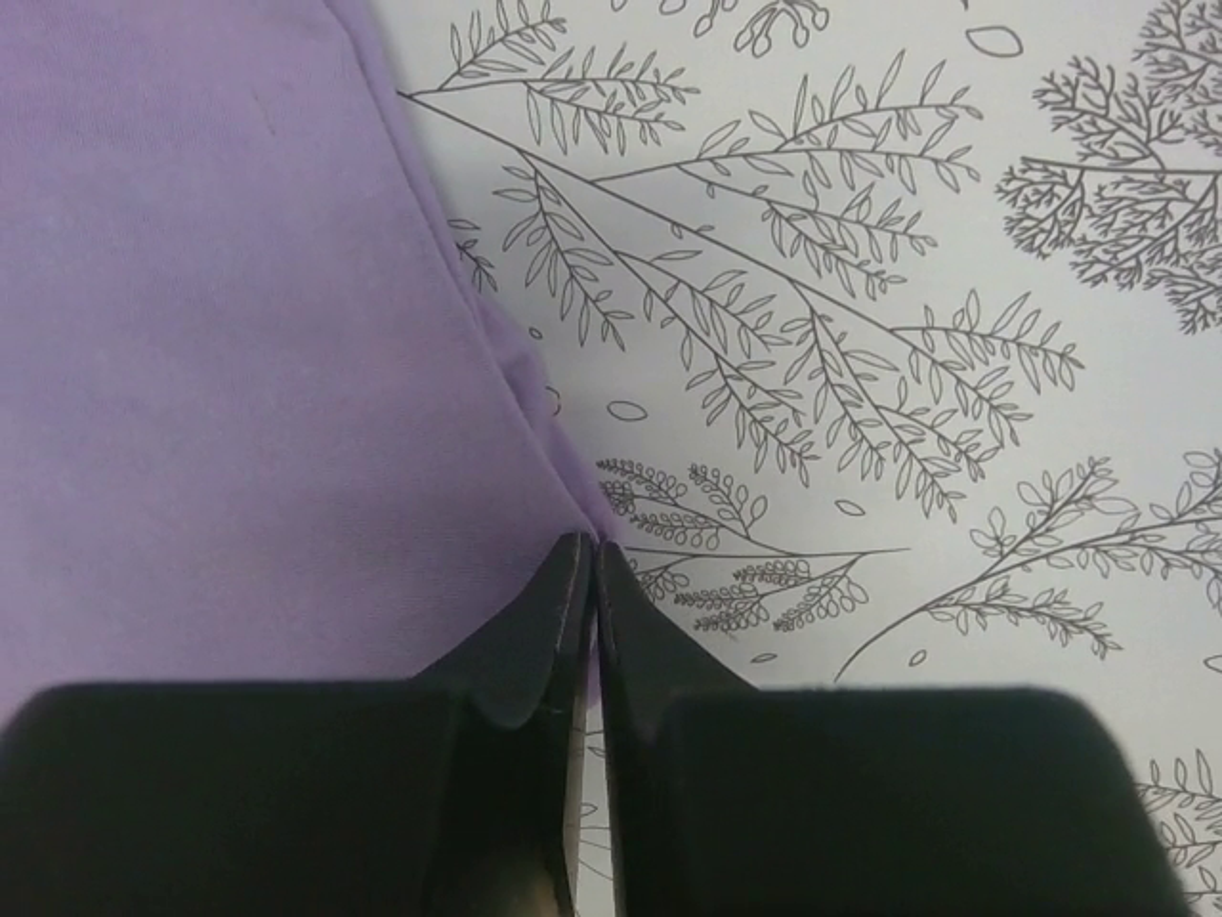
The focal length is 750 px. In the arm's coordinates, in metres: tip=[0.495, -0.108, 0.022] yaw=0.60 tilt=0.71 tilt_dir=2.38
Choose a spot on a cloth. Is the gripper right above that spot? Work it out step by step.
Cloth: at (287, 459)
Spot straight below the gripper: (593, 549)
Offset right in the picture: about -0.066 m
Offset up in the picture: about 0.016 m
Picture right, in the arm's axes = (cos(yaw), sin(yaw)) = (cos(0.60), sin(0.60)) = (0.825, 0.565)
Picture up, in the arm's axes = (-sin(yaw), cos(yaw)) = (-0.565, 0.825)
Move = offset right * picture right + offset up * picture up = -0.066 * (0.825, 0.565) + 0.016 * (-0.565, 0.825) = (-0.063, -0.024) m
New position = tip + move = (0.495, -0.108) + (-0.063, -0.024) = (0.432, -0.132) m
Length of the move = sqrt((-0.063)^2 + (-0.024)^2) = 0.067 m
Lined up (within 0.02 m)? 0.067 >= 0.02, so no
